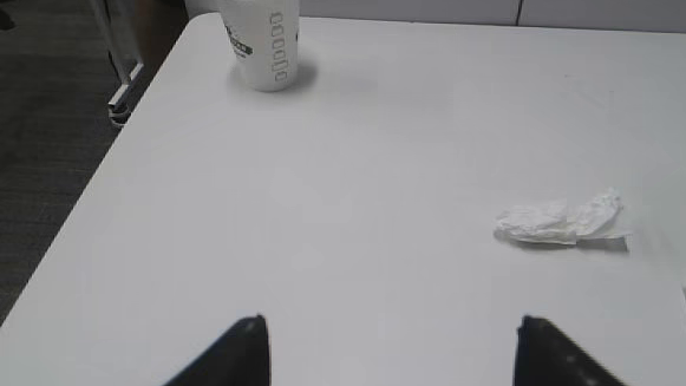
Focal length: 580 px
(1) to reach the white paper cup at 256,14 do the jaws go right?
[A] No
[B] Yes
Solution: A
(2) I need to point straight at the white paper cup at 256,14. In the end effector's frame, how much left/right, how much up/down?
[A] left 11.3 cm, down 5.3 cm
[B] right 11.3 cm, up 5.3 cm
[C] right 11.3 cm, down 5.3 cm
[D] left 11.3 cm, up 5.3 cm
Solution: D
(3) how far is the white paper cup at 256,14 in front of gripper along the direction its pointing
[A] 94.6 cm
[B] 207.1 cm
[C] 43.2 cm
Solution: C
